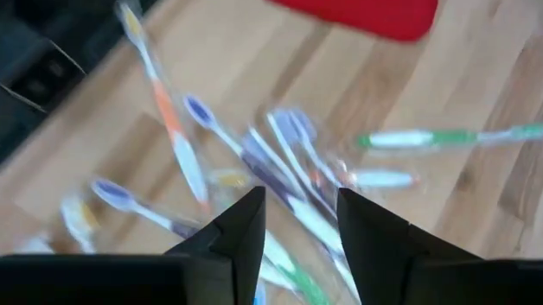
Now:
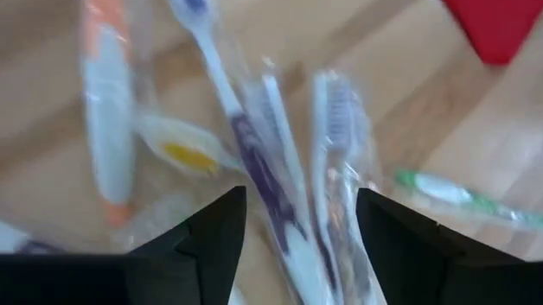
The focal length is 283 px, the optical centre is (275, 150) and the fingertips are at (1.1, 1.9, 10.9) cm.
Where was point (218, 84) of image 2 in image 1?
[230, 145]
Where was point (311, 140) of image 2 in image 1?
[280, 145]
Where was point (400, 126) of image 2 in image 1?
[348, 110]
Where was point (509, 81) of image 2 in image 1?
[433, 48]
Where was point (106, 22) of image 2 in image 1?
[175, 129]
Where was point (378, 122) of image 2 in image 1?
[328, 115]
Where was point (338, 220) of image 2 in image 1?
[318, 180]
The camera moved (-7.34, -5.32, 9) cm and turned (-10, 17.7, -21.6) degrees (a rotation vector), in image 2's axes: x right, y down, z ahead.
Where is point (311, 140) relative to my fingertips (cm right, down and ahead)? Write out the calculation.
Match in image 1: (280, 145)
Lens distortion: small
Without the rotation = (280, 145) rotated by (10, -17.7, 21.6) degrees = (203, 80)
Shift in x = 203 - 311 = -108 px
Pixels from centre = 203 - 275 = -72 px
Depth = (focal length * move right - pixels from centre * move ahead) / shift = (283 * (-7.34) - (-72) * 9) / (-108) = (-2077.22 - (-648)) / (-108) = -1429.22 / (-108) = 13.2 cm
Right of the camera = (x - centre x) * depth / focal length = (311 - 275) * 13.2 / 283 = 1.7 cm
Down from the camera = (y - centre y) * depth / focal length = (140 - 150) * 13.2 / 283 = -0.5 cm
From the fingertips = (right, down, depth) - fingertips = (1.7, -0.5, 13.2) - (1.1, 1.9, 10.9) = (0.6, -2.4, 2.3) cm
Between the fingers? no
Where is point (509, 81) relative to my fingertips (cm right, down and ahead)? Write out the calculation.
Match in image 1: (433, 48)
Lens distortion: small
Without the rotation = (433, 48) rotated by (10, -17.7, 21.6) degrees = (372, 54)
Shift in x = 372 - 509 = -137 px
Pixels from centre = 372 - 275 = 97 px
Depth = (focal length * move right - pixels from centre * move ahead) / shift = (283 * (-7.34) - 97 * 9) / (-137) = (-2077.22 - 873) / (-137) = -2950.22 / (-137) = 21.5 cm
Right of the camera ≈ 18.0 cm
Down from the camera ≈ -5.3 cm
From the fingertips = (right, down, depth) - fingertips = (18.0, -5.3, 21.5) - (1.1, 1.9, 10.9) = (16.9, -7.2, 10.6) cm
Between the fingers? no
